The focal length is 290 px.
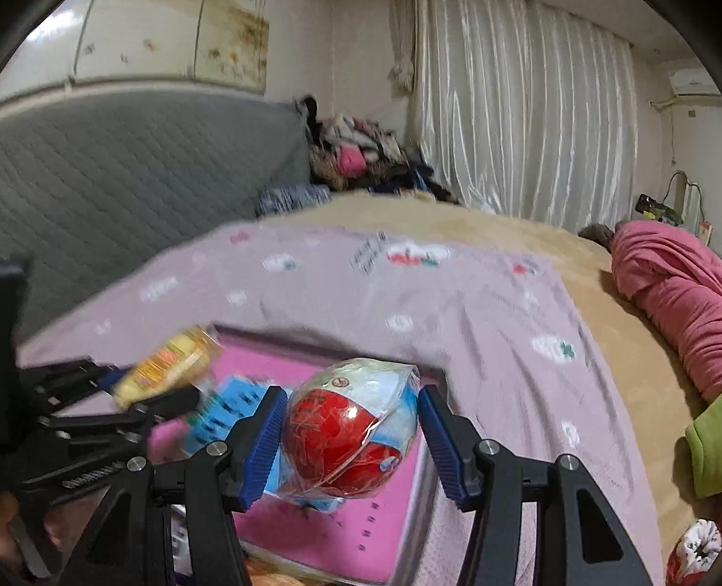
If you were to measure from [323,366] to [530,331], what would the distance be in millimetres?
311

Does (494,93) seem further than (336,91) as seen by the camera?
No

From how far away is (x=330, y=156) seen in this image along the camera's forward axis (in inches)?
63.50

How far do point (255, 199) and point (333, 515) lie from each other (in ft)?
3.942

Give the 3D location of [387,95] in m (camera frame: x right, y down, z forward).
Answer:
(0.246, -1.760, 2.113)

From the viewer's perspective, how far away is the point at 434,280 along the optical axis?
52.8 cm

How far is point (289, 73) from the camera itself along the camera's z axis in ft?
5.056

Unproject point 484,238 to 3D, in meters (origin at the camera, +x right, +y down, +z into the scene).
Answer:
(0.399, -0.183, 0.863)

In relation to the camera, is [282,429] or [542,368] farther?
[542,368]

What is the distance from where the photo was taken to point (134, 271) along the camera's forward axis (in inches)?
24.60

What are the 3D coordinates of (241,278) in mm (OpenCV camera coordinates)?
(-231, -32, 525)

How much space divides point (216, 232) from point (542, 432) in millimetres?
928

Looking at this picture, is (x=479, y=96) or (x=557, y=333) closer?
(x=557, y=333)

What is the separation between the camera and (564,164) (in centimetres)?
184.1

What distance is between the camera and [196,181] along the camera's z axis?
826 millimetres

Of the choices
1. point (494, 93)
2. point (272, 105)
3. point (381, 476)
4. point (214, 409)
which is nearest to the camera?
point (381, 476)

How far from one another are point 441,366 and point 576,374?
210mm

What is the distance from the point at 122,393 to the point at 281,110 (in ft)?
5.387

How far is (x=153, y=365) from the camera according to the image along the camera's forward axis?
0.151 m

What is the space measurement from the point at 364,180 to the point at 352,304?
4.566ft

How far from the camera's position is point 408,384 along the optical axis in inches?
4.33

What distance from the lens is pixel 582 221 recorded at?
2.000 m

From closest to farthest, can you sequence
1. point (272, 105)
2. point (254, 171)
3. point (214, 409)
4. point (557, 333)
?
point (214, 409) < point (557, 333) < point (254, 171) < point (272, 105)
